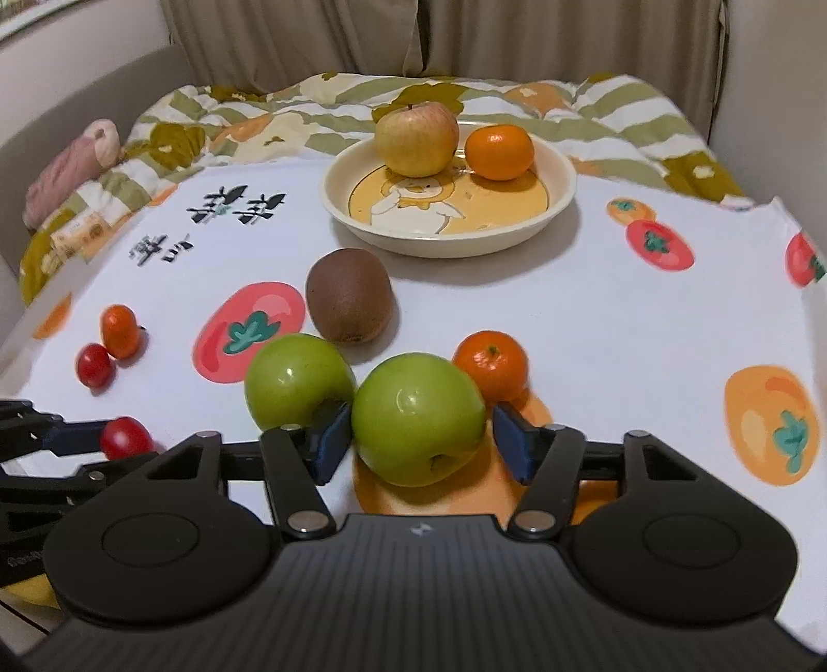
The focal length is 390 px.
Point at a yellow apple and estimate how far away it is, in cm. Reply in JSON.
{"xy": [417, 138], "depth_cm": 28.3}
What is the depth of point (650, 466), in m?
0.077
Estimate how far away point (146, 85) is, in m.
1.020
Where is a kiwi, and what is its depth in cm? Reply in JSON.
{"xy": [349, 290], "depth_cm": 20.1}
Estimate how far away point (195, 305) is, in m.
0.254
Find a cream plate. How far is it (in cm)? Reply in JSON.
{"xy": [455, 213], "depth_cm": 28.3}
